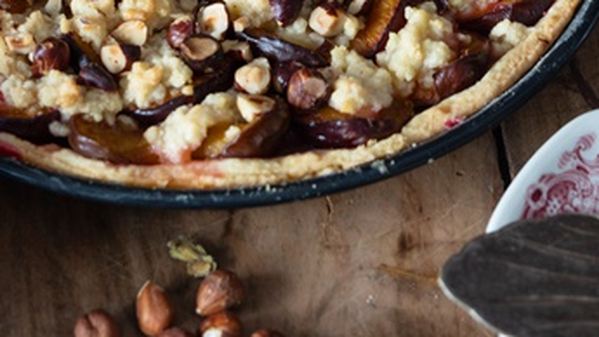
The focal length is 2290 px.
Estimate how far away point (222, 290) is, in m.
0.806
